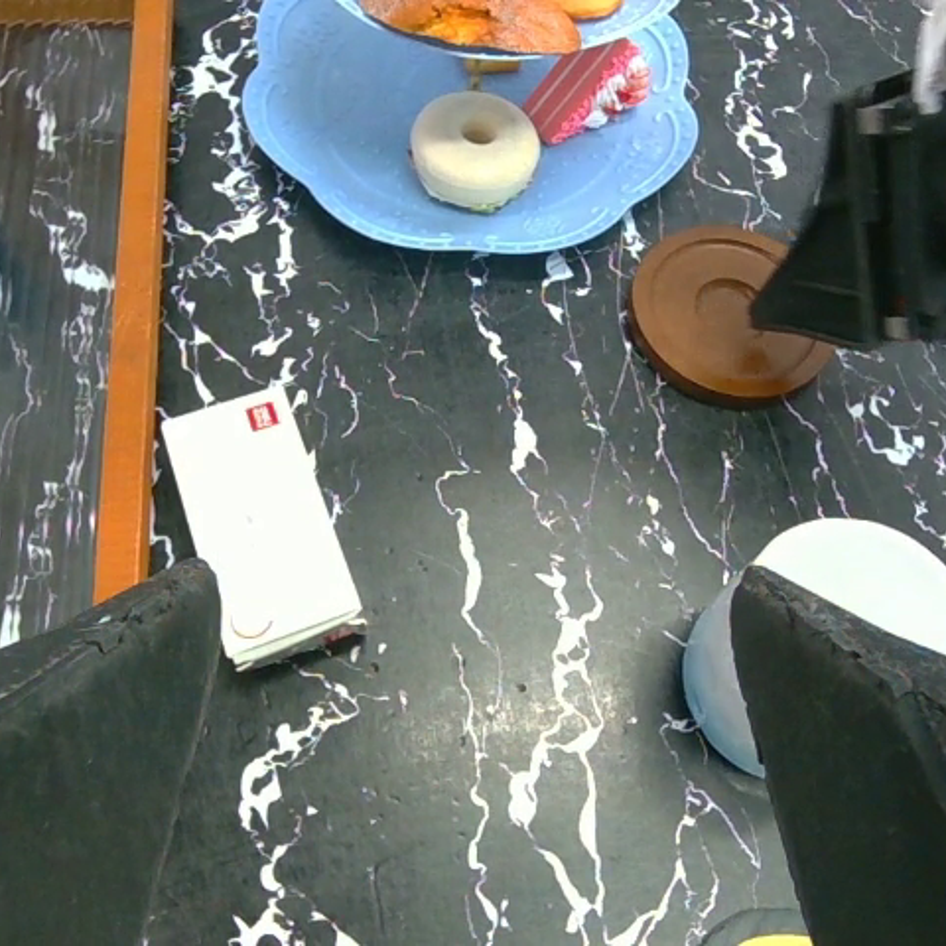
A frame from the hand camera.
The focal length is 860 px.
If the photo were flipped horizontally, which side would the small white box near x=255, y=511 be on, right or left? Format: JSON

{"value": "right"}

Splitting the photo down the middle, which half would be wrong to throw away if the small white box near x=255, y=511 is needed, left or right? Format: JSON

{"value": "left"}

